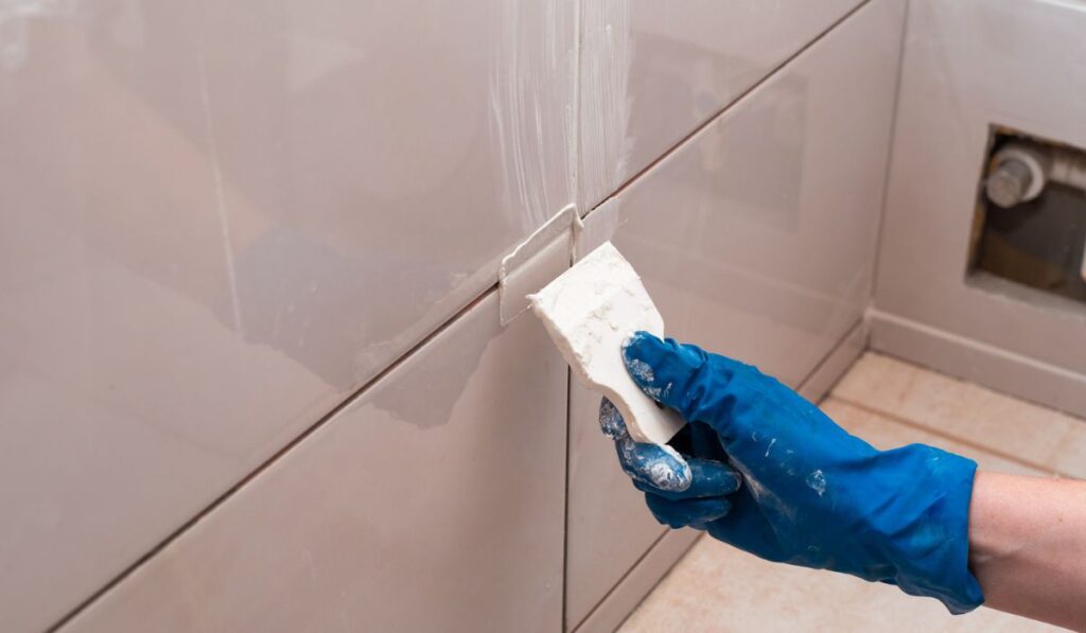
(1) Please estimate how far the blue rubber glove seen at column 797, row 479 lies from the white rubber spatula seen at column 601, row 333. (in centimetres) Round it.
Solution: ~13cm.
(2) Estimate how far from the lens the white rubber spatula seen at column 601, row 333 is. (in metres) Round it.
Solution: ~1.02m.
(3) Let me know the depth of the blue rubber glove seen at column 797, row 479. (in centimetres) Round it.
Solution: ~101cm.
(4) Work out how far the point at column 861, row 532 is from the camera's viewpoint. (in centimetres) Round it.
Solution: ~101cm.
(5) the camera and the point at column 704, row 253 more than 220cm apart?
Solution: No.
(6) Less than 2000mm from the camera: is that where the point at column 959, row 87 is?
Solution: Yes.
